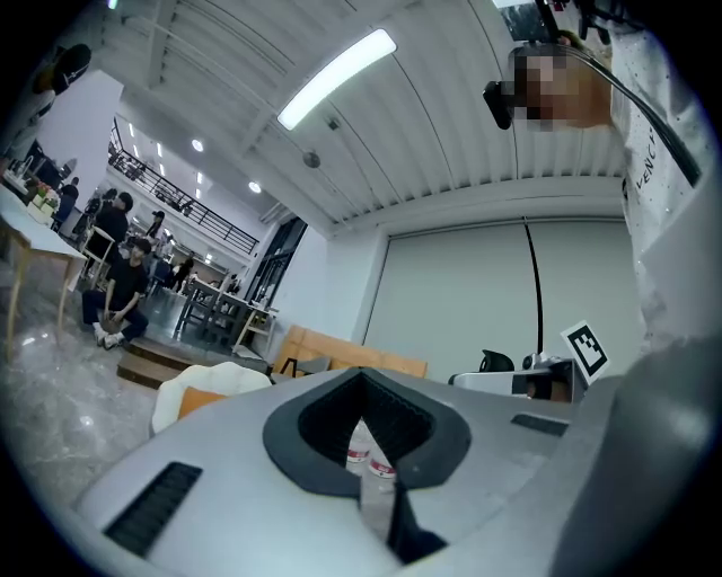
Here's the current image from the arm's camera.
Q1. Which is farther out, the spot at (387, 176) or the spot at (285, 278)? Format: JSON
A1. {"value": "spot at (285, 278)"}

Q2. Which is farther out, the spot at (340, 229) or the spot at (375, 303)? Format: JSON
A2. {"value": "spot at (340, 229)"}

Q3. Need depth of the spot at (334, 292) from the camera. Report lengths in m. Format: JSON
A3. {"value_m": 2.35}

